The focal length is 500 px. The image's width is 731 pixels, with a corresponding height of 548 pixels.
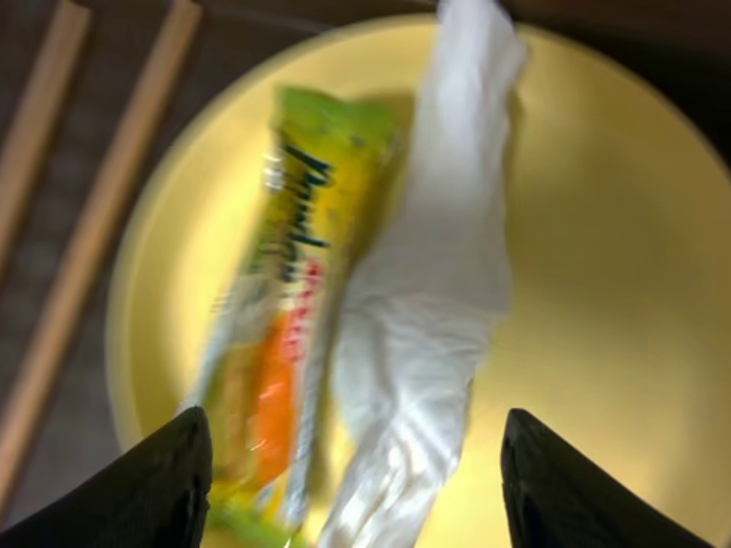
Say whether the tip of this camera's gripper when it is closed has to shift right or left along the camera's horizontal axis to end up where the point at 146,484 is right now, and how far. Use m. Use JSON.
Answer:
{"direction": "left", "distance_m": 0.030}

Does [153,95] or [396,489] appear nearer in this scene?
[396,489]

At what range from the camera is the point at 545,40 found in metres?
0.145

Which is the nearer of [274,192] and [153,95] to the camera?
[274,192]

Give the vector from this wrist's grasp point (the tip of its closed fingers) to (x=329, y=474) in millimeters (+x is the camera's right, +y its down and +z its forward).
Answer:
(-8, 28, 60)

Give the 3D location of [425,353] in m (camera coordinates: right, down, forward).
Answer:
(0.018, 0.023, 0.146)

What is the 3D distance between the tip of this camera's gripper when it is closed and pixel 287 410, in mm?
55

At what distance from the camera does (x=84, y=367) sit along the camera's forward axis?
0.546ft

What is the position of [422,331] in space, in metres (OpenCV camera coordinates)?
(0.017, 0.017, 0.146)

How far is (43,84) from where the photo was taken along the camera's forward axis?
0.173 metres

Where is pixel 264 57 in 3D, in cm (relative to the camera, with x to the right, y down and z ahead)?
(-3.5, -7.4, 16.7)

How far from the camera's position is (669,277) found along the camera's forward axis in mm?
149

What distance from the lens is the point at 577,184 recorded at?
0.506 feet

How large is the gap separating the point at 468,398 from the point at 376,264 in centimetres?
4.9

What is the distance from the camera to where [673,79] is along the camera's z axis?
0.523ft

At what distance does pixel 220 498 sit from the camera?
0.476 feet

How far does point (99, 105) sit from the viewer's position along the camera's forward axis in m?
0.171

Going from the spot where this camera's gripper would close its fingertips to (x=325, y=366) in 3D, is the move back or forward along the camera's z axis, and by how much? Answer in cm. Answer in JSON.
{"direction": "forward", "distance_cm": 5.6}

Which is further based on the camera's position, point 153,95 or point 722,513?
point 153,95

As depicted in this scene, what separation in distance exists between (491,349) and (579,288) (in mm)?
33

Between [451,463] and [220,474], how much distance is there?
2.68 inches

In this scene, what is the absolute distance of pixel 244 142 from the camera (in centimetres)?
15.3

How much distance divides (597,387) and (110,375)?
158 mm

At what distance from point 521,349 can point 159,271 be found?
11.6cm

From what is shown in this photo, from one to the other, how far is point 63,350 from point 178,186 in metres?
0.073
